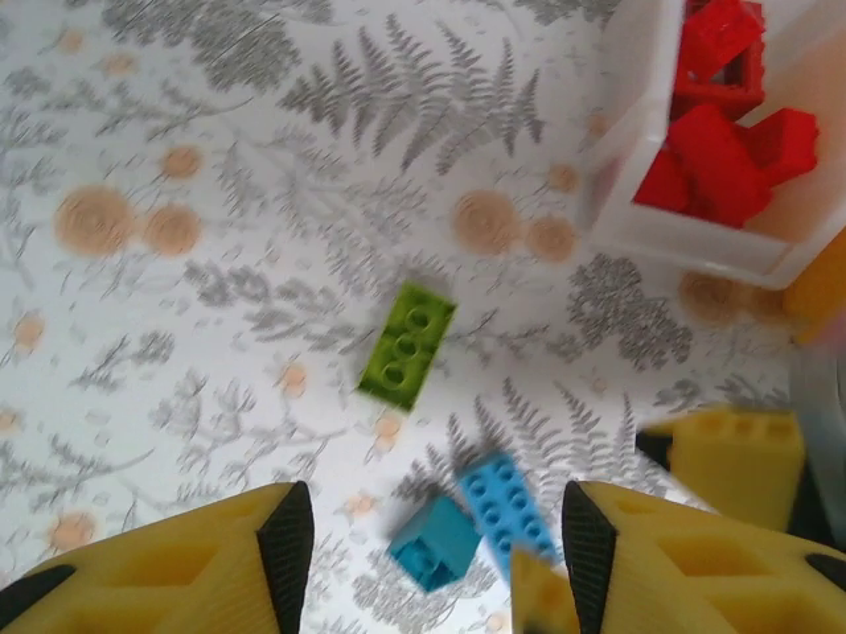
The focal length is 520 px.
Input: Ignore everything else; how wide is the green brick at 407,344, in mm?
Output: 30 millimeters
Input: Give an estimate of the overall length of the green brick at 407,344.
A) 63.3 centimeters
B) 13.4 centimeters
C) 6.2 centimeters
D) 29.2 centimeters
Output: C
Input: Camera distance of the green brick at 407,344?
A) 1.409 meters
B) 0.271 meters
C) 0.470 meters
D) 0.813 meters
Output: B
